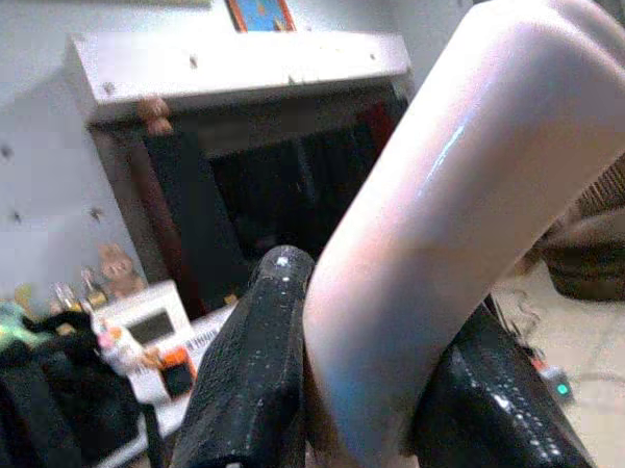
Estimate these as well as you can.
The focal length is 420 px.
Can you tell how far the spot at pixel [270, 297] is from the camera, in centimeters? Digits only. 6.7
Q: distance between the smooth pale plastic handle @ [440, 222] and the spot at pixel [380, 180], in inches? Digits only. 0.4
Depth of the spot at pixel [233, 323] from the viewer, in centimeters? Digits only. 6.4
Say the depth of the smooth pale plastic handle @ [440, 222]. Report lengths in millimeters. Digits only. 56
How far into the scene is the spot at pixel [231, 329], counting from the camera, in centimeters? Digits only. 6.3
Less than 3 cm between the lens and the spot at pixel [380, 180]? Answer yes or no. No
